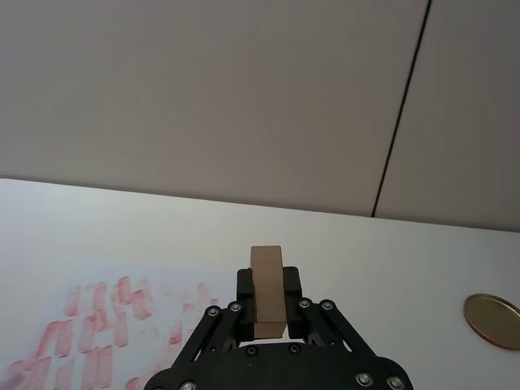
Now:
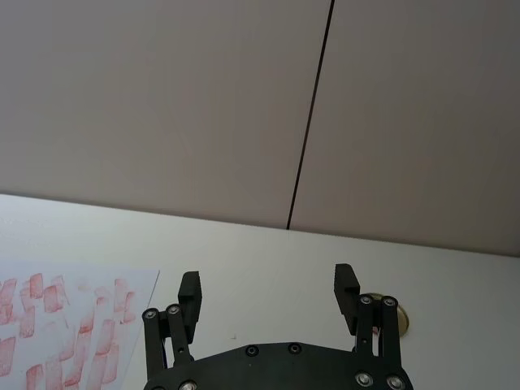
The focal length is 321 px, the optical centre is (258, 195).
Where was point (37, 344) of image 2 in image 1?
[132, 354]
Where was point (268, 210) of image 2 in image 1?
[351, 200]
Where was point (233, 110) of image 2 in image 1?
[314, 91]
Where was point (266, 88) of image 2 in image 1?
[354, 62]
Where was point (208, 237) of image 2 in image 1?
[288, 234]
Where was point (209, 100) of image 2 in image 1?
[286, 82]
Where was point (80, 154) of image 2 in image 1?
[152, 150]
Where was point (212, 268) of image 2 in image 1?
hidden
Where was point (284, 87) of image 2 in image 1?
[376, 59]
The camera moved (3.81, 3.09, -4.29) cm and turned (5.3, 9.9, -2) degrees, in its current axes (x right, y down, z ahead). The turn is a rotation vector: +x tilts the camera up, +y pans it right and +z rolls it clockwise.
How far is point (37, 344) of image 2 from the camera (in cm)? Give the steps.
Same point in image 1: (132, 354)
Lens distortion: small
Corrected for the turn = (132, 354) rotated by (-5.3, -9.9, 2) degrees = (46, 404)
Shift in y = 404 - 344 = 60 px
Pixels from centre = 404 - 195 = 209 px
Depth = (focal length × move down - pixels from centre × move ahead) / shift = (321 × 3.09 - 209 × (-4.29)) / 60 = (991.89 - (-896.61)) / 60 = 1888.5 / 60 = 31.5 cm
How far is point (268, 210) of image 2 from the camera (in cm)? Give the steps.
Same point in image 1: (351, 200)
Lens distortion: small
Corrected for the turn = (351, 200) rotated by (-5.3, -9.9, 2) degrees = (293, 231)
Shift in x = 293 - 268 = 25 px
Pixels from centre = 293 - 258 = 35 px
Depth = (focal length × move right - pixels from centre × move ahead) / shift = (321 × 3.81 - 35 × (-4.29)) / 25 = (1223.01 - (-150.15)) / 25 = 1373.16 / 25 = 54.9 cm
